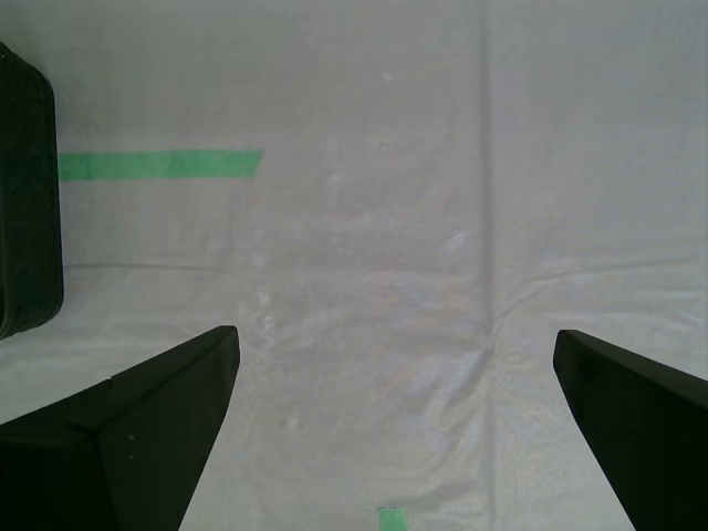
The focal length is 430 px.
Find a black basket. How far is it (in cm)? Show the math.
Location: (25, 200)
Edges: (32, 66), (32, 328)
Size in pixels = 328 - 66 = 262 px
Physical size ≈ 16.9 cm
Distance from the camera = focal length · physical size / size in pixels = 430 · 16.9 / 262 = 27.7 cm
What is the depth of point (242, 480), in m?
0.313
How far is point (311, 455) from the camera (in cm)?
31.6
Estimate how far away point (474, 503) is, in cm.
32.8
